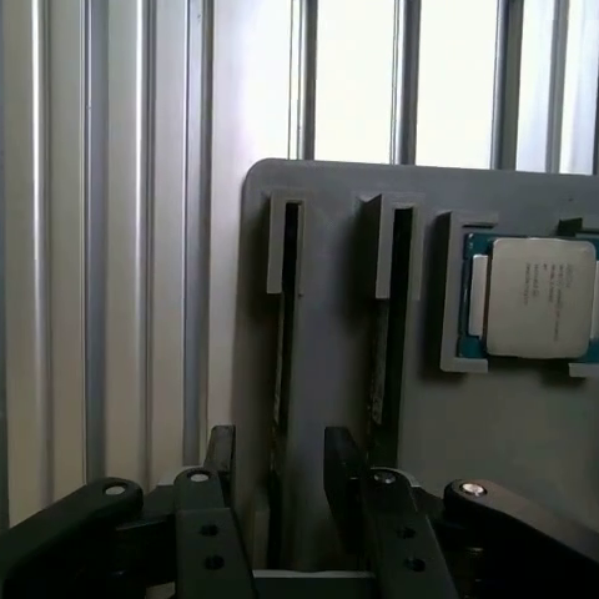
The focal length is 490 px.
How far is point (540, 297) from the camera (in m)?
0.17
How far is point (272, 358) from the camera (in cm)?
19.0
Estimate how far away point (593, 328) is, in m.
0.17
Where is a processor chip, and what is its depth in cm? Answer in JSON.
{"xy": [540, 277], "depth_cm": 17.1}
